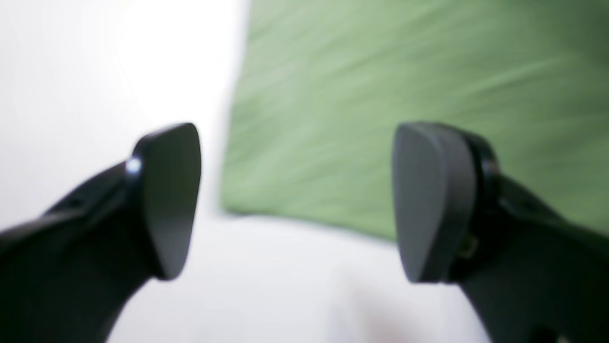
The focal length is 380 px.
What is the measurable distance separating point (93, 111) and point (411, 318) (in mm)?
243

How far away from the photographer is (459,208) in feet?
0.244

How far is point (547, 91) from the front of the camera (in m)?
0.181

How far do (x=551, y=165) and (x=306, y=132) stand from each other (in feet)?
0.403

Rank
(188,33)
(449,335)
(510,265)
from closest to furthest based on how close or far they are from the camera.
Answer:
(510,265) → (449,335) → (188,33)

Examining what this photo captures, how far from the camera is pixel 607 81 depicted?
17.2 centimetres

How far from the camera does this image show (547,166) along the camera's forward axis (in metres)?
0.177

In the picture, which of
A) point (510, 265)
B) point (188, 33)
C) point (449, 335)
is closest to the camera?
point (510, 265)

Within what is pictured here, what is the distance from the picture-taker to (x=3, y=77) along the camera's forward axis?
0.973ft

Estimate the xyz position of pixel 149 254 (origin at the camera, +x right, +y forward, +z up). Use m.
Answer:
(-0.035, 0.085, -0.019)

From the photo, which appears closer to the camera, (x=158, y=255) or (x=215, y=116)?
(x=158, y=255)

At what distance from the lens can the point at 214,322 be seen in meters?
0.215

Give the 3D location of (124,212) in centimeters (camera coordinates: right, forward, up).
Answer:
(-3.7, 7.7, -0.8)

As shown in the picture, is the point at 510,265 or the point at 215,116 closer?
the point at 510,265

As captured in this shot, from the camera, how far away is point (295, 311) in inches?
7.86

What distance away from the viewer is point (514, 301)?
7.4 cm

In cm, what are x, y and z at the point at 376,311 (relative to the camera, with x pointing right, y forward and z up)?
(3.5, 18.6, -6.9)

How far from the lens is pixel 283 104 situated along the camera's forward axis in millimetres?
220

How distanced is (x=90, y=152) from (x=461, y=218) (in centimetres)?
25.7

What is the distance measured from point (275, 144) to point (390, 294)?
10.2 cm

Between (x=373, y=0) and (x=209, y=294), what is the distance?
0.192 metres

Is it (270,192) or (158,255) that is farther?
(270,192)

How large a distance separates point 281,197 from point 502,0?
153 mm
